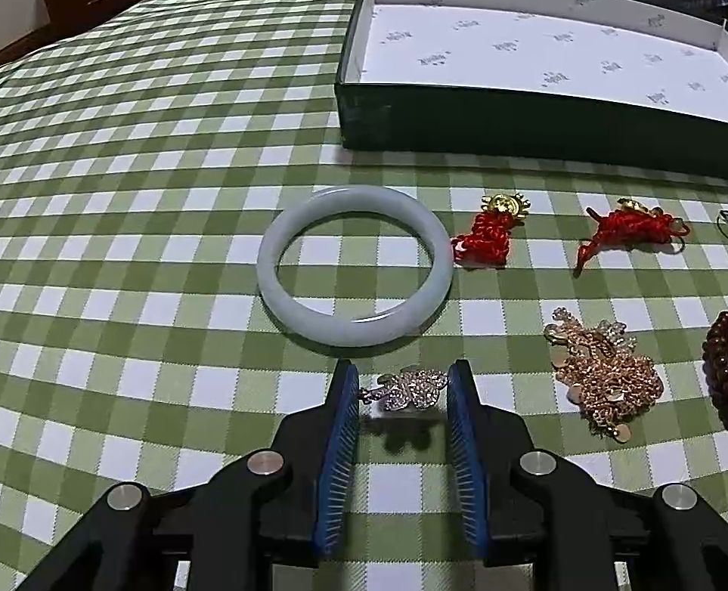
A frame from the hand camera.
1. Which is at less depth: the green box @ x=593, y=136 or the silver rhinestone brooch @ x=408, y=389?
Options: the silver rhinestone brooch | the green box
the silver rhinestone brooch
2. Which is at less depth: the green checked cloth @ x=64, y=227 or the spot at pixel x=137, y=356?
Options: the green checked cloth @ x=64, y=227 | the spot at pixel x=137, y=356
the spot at pixel x=137, y=356
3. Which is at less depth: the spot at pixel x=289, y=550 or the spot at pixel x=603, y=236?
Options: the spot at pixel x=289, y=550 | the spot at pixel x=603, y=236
the spot at pixel x=289, y=550
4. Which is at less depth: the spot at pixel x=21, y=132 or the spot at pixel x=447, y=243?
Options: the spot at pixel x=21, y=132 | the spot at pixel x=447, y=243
the spot at pixel x=447, y=243
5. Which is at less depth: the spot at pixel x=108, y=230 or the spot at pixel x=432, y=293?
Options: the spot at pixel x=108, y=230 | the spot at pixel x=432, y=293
the spot at pixel x=432, y=293
